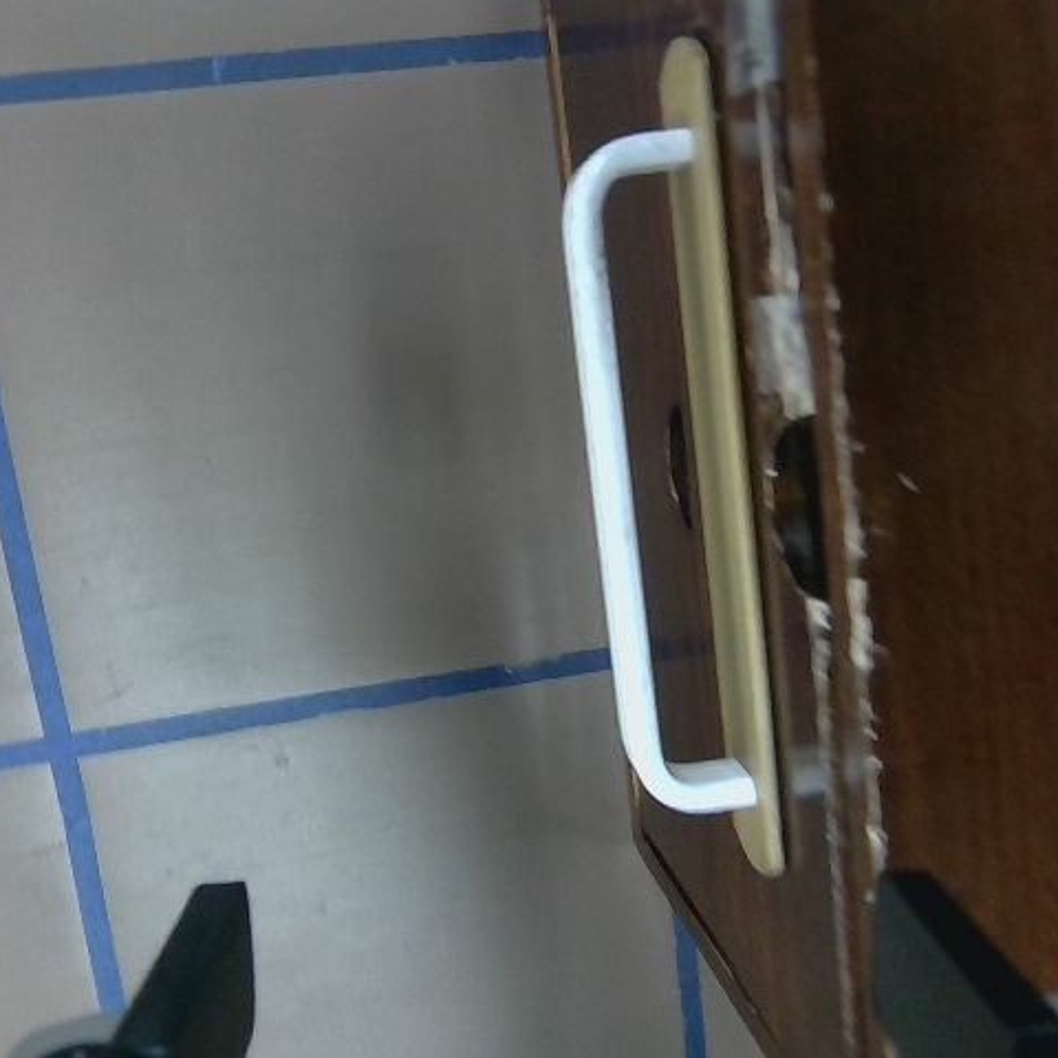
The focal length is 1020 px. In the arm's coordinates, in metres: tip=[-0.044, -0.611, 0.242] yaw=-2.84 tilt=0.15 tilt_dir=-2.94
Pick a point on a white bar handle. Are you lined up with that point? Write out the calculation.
White bar handle: at (702, 787)
Where the gripper would land: (418, 599)
Gap right in the image ≈ 0.058 m
Gap up in the image ≈ -0.021 m
Image right, in the arm's axes = (cos(yaw), sin(yaw)) = (cos(-2.84), sin(-2.84)) = (-0.955, -0.297)
Image up, in the arm's axes = (-sin(yaw), cos(yaw)) = (0.297, -0.955)
Move = gap right · image right + gap up · image up = 0.058 · (-0.955, -0.297) + (-0.021) · (0.297, -0.955) = (-0.062, 0.003) m
Target = tip + move = (-0.044, -0.611) + (-0.062, 0.003) = (-0.106, -0.608) m
Length of the move = √((-0.062)² + 0.003²) = 0.062 m
Lined up (within 0.02 m)? 0.062 ≥ 0.02, so no
